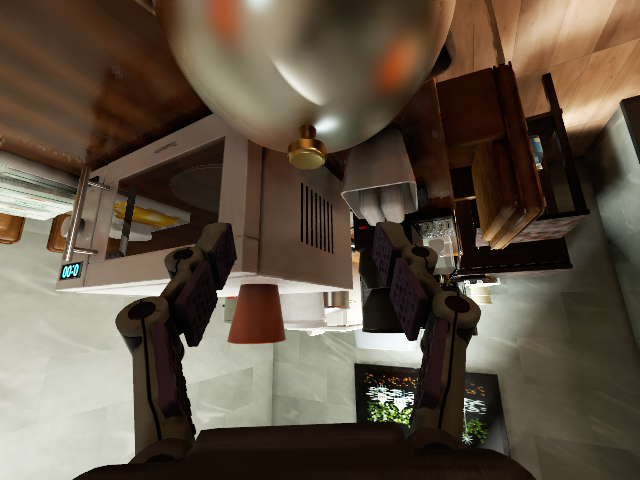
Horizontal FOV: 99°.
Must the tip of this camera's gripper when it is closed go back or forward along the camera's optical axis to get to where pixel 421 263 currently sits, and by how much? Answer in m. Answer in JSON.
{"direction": "back", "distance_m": 0.026}

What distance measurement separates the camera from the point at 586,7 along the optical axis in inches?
39.45

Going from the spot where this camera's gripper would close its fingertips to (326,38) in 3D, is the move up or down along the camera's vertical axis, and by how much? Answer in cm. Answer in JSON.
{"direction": "up", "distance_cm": 12.5}

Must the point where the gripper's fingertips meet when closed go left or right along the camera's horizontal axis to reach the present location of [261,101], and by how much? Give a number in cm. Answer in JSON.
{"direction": "left", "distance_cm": 3.4}

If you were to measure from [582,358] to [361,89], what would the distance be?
242.8 cm

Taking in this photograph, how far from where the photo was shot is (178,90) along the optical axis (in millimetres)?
379

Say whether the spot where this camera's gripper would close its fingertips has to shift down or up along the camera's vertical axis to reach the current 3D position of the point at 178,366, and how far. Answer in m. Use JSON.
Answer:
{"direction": "down", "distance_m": 0.031}

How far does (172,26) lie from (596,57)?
5.851ft

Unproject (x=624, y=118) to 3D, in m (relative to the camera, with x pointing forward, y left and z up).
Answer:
(1.450, -1.605, 0.640)

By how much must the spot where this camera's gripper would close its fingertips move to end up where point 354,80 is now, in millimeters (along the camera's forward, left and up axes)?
(44, -31, 113)

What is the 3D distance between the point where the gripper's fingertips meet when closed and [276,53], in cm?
12.4

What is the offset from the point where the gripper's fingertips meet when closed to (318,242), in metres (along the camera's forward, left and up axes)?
(0.346, -0.005, 0.002)

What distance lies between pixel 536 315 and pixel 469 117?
5.830 ft

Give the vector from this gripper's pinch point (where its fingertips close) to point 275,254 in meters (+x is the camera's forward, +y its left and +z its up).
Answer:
(0.231, 0.052, -0.013)

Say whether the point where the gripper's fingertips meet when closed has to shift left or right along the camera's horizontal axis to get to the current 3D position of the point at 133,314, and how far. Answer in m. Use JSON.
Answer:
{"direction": "left", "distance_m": 0.050}

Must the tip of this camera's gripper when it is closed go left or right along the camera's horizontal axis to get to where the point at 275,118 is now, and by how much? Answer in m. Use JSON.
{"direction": "left", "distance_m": 0.026}

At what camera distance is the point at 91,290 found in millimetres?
525

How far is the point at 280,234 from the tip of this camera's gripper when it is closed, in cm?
25.2

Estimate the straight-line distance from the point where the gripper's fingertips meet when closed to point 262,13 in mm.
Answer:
136

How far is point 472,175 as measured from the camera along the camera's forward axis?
1.150 metres
